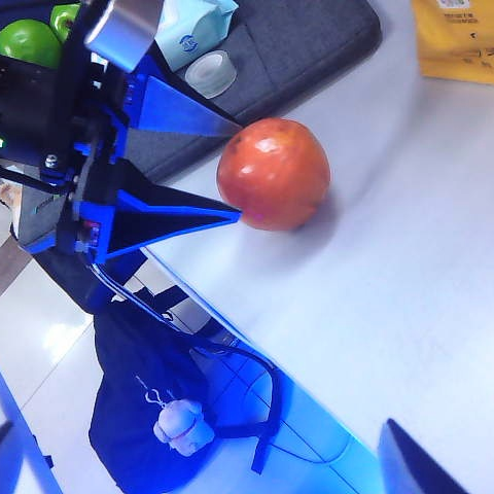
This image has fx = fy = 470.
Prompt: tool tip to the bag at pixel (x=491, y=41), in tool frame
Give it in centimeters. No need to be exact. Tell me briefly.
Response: 15 centimetres right, 4 centimetres up and 24 centimetres forward to reach the bag at pixel (x=491, y=41).

